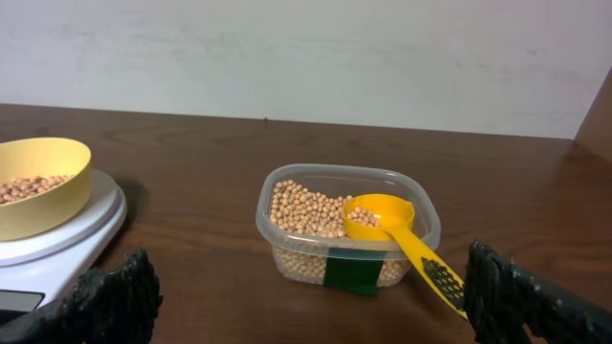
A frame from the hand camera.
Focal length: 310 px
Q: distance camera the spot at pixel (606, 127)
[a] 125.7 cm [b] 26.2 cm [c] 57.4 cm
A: c
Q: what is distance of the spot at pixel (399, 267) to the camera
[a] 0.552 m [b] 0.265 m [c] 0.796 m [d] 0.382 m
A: b
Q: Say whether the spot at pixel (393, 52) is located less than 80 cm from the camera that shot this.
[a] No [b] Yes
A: b
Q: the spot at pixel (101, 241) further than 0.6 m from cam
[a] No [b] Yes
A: a
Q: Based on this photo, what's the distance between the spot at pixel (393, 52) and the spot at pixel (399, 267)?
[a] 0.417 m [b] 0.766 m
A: a
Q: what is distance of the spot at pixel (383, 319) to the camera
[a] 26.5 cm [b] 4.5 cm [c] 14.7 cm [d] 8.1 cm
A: a
